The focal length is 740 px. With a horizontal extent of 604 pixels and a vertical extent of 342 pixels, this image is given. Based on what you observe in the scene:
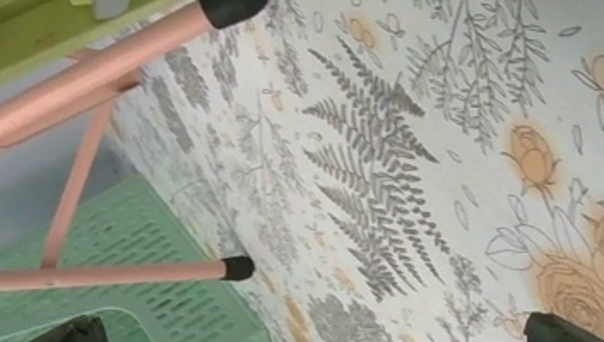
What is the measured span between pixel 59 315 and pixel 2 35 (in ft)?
1.647

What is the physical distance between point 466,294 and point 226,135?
22.0cm

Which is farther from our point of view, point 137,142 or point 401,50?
point 137,142

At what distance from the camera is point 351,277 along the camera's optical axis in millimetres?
404

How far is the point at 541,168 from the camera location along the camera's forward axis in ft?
0.707

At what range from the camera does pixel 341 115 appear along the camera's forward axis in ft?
1.030

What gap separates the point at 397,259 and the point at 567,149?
145 millimetres

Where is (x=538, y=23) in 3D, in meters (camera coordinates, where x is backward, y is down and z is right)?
(-0.189, -0.037, 0.060)

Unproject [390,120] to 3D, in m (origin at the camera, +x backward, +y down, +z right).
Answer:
(-0.279, -0.018, 0.033)

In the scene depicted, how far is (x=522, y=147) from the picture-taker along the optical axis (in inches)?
8.59

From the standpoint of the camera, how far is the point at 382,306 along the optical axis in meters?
0.384

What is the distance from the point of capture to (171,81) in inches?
20.32

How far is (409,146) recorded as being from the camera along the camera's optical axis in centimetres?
27.7

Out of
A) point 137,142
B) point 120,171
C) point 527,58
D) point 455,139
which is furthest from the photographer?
point 120,171

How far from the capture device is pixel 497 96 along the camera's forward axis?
0.715 feet

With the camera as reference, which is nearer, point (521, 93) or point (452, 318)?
point (521, 93)

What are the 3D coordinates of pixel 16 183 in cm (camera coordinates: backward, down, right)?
(-84.8, 1.6, -32.4)

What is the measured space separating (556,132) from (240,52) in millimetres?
207

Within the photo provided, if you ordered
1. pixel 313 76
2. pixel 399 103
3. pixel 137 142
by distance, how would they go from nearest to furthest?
pixel 399 103
pixel 313 76
pixel 137 142

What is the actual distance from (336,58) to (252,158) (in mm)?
162

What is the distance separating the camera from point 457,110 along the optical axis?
238 millimetres

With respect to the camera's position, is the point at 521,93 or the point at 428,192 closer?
the point at 521,93

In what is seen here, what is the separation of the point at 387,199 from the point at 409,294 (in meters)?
0.057
